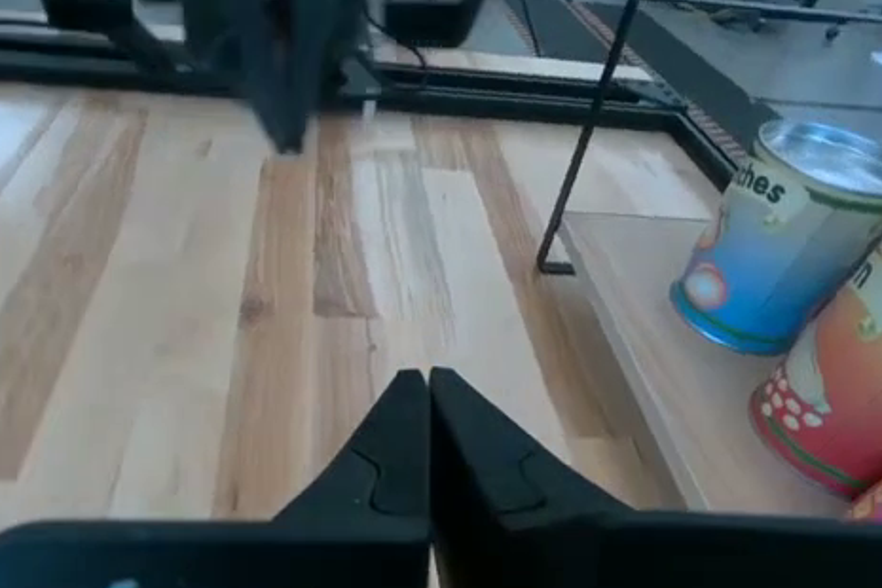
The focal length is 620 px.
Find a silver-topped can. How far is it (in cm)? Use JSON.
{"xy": [826, 186], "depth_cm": 26.7}
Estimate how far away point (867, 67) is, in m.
3.412
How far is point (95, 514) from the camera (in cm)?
27.4
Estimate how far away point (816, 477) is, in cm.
26.6
